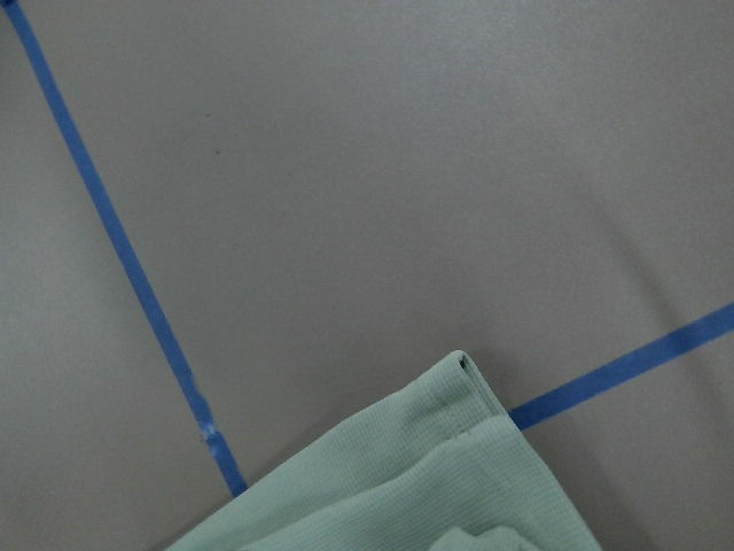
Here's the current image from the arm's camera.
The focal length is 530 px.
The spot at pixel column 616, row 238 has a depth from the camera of 22.6 cm.
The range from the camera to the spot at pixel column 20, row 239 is 30.4 cm.
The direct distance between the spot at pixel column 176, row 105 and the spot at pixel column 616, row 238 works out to 22.9 cm.
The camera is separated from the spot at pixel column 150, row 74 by 28.9 cm.
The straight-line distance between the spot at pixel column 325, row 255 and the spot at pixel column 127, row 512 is 17.1 cm.
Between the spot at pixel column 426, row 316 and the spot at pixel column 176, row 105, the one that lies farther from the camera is the spot at pixel column 176, row 105.
